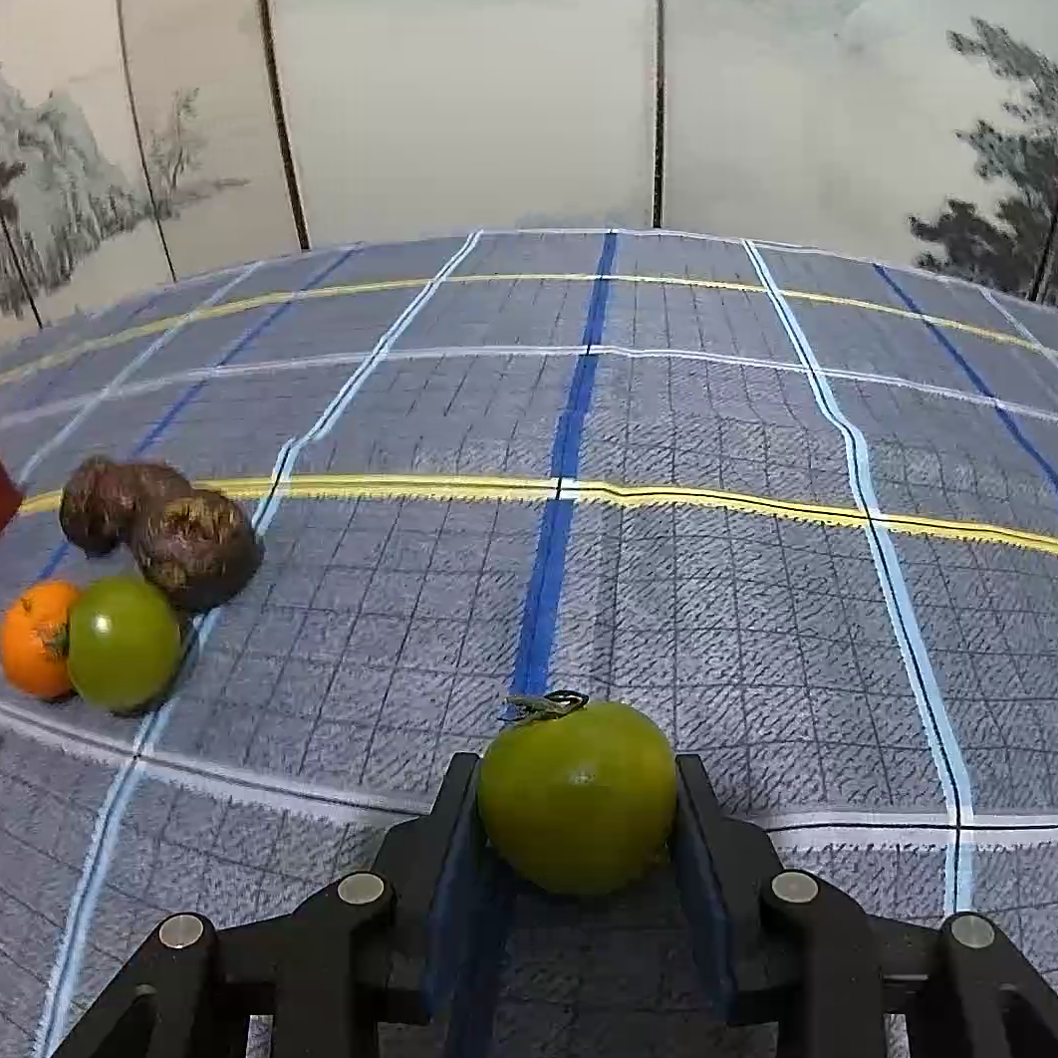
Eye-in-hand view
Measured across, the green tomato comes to 35 mm.
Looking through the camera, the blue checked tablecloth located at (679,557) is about 173 mm away.
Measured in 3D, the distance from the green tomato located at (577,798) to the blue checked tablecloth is 94 mm.
